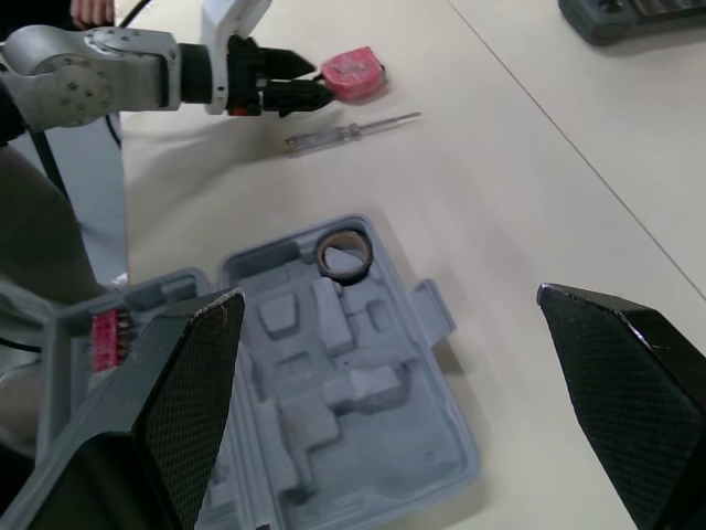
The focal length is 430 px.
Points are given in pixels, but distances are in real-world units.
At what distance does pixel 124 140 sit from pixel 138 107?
9.8cm

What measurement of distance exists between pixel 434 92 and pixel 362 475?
13.94 inches

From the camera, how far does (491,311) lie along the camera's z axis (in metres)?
0.30

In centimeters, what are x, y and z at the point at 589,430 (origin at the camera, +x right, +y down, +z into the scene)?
(4.6, 3.3, 8.4)

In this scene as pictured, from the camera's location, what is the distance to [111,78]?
33.5 centimetres

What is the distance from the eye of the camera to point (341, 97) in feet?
1.43

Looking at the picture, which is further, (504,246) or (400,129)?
(400,129)

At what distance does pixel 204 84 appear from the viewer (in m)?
0.37

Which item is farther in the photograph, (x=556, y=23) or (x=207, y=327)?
(x=556, y=23)

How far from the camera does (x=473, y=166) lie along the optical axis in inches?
14.87

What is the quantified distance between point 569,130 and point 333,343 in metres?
0.29

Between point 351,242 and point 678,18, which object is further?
point 678,18

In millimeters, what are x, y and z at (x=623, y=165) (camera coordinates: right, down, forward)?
(229, -83, 366)

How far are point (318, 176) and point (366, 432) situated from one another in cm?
22.2

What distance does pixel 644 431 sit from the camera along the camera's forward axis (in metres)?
0.07

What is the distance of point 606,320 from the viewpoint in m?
0.08

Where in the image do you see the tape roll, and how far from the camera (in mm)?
(343, 255), 327 mm

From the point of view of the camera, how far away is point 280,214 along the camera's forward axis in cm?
36.8
